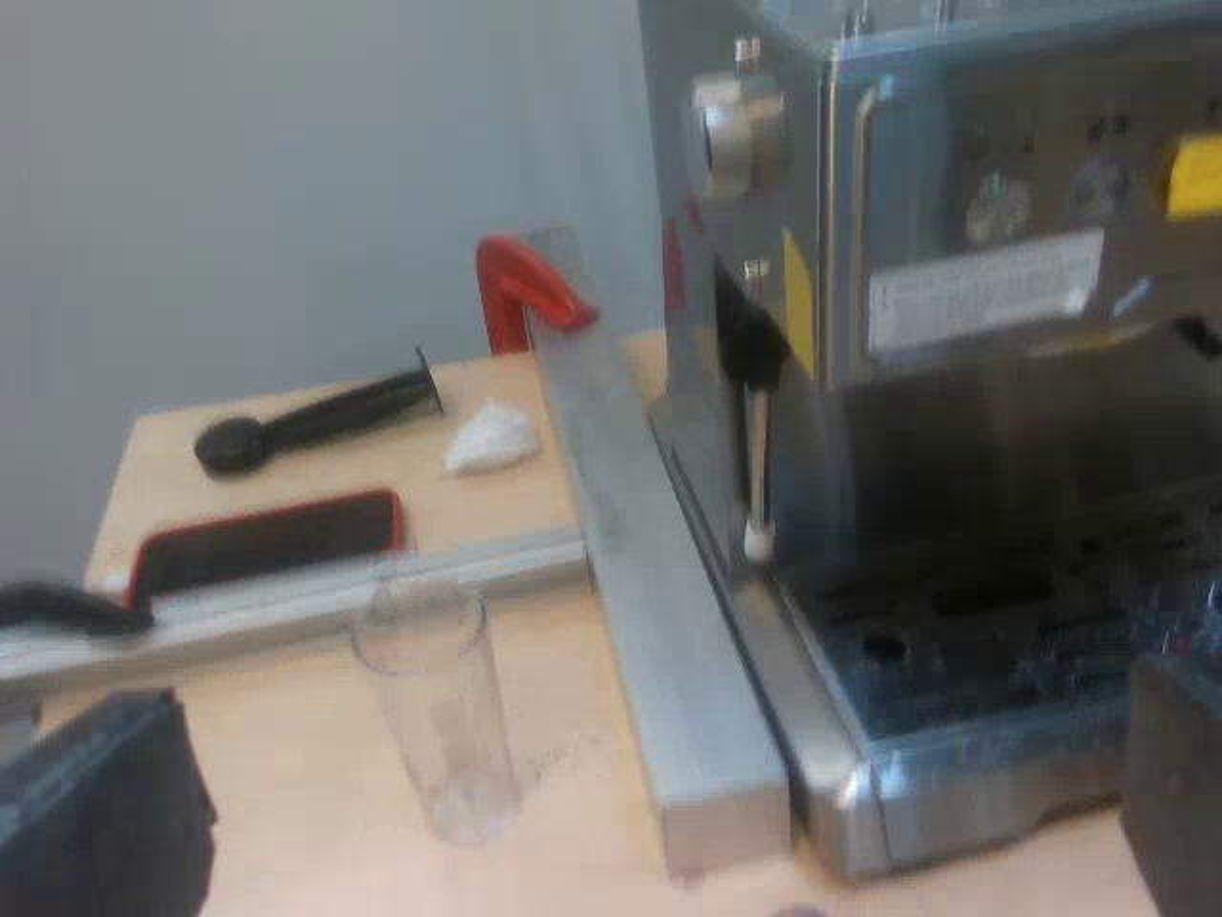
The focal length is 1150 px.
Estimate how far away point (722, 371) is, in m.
0.467
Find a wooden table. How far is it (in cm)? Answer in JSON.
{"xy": [287, 746], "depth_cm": 55.6}
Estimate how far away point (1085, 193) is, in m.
0.323
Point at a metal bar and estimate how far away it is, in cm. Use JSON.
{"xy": [642, 574], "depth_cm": 55.2}
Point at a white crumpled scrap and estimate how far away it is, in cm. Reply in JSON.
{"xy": [491, 438], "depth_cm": 72.2}
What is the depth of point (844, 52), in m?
0.288
